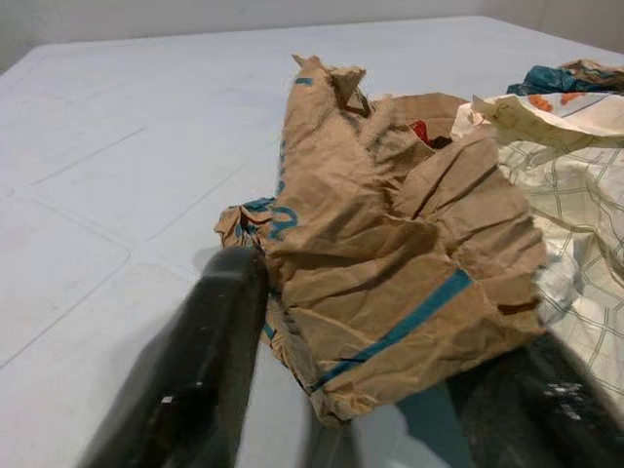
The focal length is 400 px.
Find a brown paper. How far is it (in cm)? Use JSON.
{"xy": [404, 248], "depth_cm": 7.6}
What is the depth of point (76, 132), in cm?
31.4
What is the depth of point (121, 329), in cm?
15.6
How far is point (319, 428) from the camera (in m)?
0.122
